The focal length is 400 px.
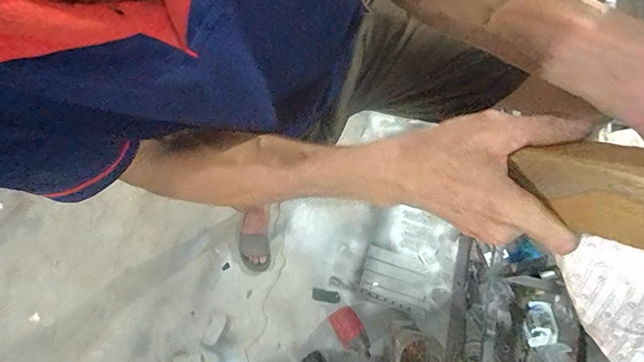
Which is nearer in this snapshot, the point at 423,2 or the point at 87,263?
the point at 423,2

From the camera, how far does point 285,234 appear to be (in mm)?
1454

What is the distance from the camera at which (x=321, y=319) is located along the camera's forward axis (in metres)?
1.372

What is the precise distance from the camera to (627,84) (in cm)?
24.9

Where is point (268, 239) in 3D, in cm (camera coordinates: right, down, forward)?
(-19.2, 21.2, 144.1)

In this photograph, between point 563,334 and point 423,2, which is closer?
point 423,2

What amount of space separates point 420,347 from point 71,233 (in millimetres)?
1264

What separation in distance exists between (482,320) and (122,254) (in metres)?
1.253

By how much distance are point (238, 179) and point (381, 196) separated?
126 mm

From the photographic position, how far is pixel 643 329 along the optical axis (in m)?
0.768

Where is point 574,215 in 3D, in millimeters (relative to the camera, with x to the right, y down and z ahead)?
(153, 21, 241)

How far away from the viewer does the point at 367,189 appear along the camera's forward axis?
0.308 metres

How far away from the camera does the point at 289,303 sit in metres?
1.389

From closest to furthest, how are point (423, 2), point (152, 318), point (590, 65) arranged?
1. point (590, 65)
2. point (423, 2)
3. point (152, 318)

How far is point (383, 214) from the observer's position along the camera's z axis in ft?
4.981

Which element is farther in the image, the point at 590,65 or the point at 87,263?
the point at 87,263

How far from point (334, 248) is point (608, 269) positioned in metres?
0.815

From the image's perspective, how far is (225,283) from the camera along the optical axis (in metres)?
1.384

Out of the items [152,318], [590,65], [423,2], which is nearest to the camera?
[590,65]

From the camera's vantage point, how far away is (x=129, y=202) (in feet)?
4.766

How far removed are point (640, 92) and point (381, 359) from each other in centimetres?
127.9

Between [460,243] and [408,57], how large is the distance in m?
1.111

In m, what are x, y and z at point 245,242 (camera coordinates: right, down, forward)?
(-0.273, 0.218, 1.420)
